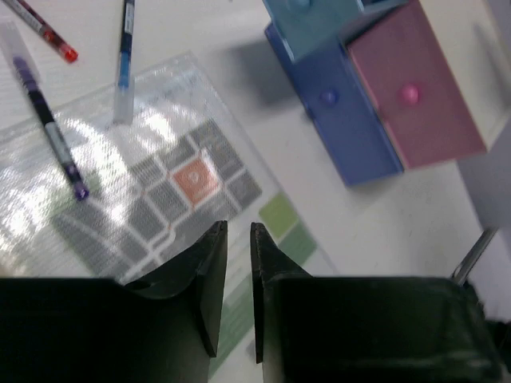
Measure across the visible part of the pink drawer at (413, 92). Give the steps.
Real size ≈ 14.7 cm
Edge pixels: (382, 22), (444, 160)
Size in the image = √((444 - 382)² + (160 - 22)²) = 151 px
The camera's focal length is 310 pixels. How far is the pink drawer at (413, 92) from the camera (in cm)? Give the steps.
Distance from the camera = focal length · real size / size in the image = 310 · 14.7 / 151 = 30.2 cm
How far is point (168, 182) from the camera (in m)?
0.276
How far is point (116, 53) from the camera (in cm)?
27.4
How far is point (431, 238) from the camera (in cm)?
50.0
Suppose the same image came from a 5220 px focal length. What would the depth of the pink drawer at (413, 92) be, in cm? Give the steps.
Distance from the camera = focal length · real size / size in the image = 5220 · 14.7 / 151 = 508.2 cm
